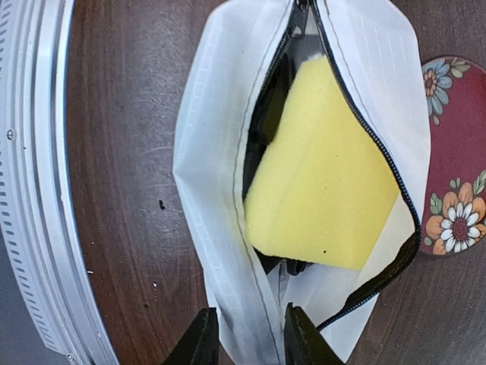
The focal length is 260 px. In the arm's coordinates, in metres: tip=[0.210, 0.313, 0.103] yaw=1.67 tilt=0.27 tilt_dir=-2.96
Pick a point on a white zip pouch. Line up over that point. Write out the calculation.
White zip pouch: pixel (367, 38)
Spot straight below the gripper: (250, 318)
Gap right in the image ≈ 0.049 m
Gap up in the image ≈ 0.111 m
Image right, in the arm's axes = (cos(yaw), sin(yaw)) = (cos(1.67), sin(1.67)) = (-0.099, 0.995)
Image up, in the arm's axes = (-sin(yaw), cos(yaw)) = (-0.995, -0.099)
Move = gap right * image right + gap up * image up = 0.049 * (-0.099, 0.995) + 0.111 * (-0.995, -0.099) = (-0.115, 0.038) m
Target = tip + move = (0.210, 0.313) + (-0.115, 0.038) = (0.095, 0.351) m
Length of the move = sqrt((-0.115)^2 + 0.038^2) = 0.121 m
Lined up already (within 0.02 m)? 0.121 >= 0.02, so no
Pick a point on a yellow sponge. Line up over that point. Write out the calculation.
Yellow sponge: pixel (323, 194)
Spot straight below the gripper: (250, 318)
Gap right in the image ≈ 0.029 m
Gap up in the image ≈ 0.047 m
Image right, in the arm's axes = (cos(yaw), sin(yaw)) = (cos(1.67), sin(1.67)) = (-0.099, 0.995)
Image up, in the arm's axes = (-sin(yaw), cos(yaw)) = (-0.995, -0.099)
Move = gap right * image right + gap up * image up = 0.029 * (-0.099, 0.995) + 0.047 * (-0.995, -0.099) = (-0.050, 0.024) m
Target = tip + move = (0.210, 0.313) + (-0.050, 0.024) = (0.160, 0.337) m
Length of the move = sqrt((-0.050)^2 + 0.024^2) = 0.055 m
Lined up already (within 0.02 m)? 0.055 >= 0.02, so no
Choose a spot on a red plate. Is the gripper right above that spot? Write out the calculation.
Red plate: pixel (454, 212)
Spot straight below the gripper: (250, 318)
Gap right in the image ≈ 0.169 m
Gap up in the image ≈ 0.013 m
Image right, in the arm's axes = (cos(yaw), sin(yaw)) = (cos(1.67), sin(1.67)) = (-0.099, 0.995)
Image up, in the arm's axes = (-sin(yaw), cos(yaw)) = (-0.995, -0.099)
Move = gap right * image right + gap up * image up = 0.169 * (-0.099, 0.995) + 0.013 * (-0.995, -0.099) = (-0.030, 0.167) m
Target = tip + move = (0.210, 0.313) + (-0.030, 0.167) = (0.180, 0.480) m
Length of the move = sqrt((-0.030)^2 + 0.167^2) = 0.170 m
Lined up (within 0.02 m)? 0.170 >= 0.02, so no
